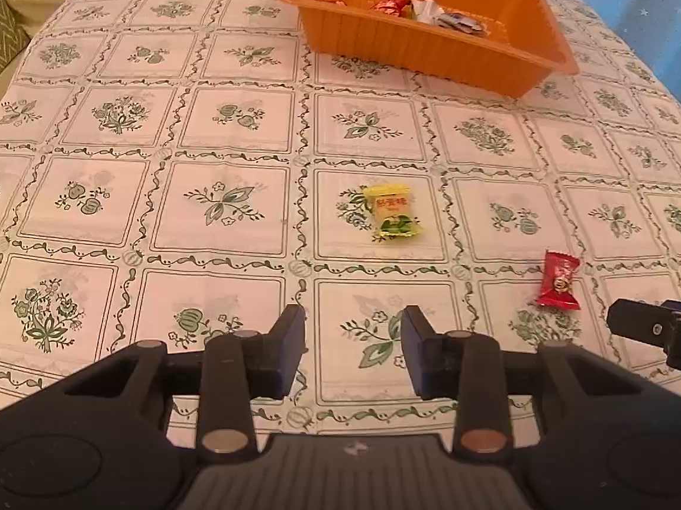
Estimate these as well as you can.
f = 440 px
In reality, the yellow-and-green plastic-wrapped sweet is 26 millimetres wide.
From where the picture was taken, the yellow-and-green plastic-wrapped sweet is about 285 millimetres away.
